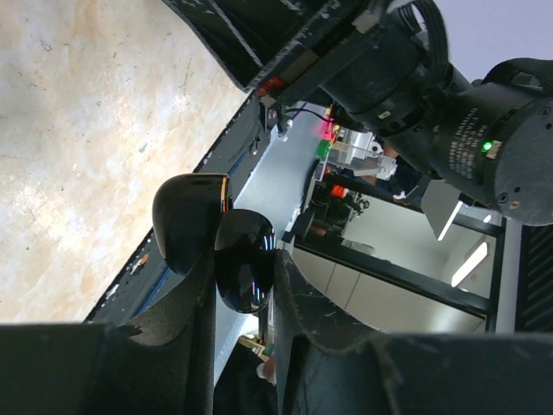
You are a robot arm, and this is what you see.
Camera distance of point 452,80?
21.9 centimetres
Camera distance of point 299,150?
79.0 centimetres
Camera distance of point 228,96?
37.8 centimetres
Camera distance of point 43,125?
17.9 centimetres
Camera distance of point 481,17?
67.6 centimetres
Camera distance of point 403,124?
23.0 centimetres
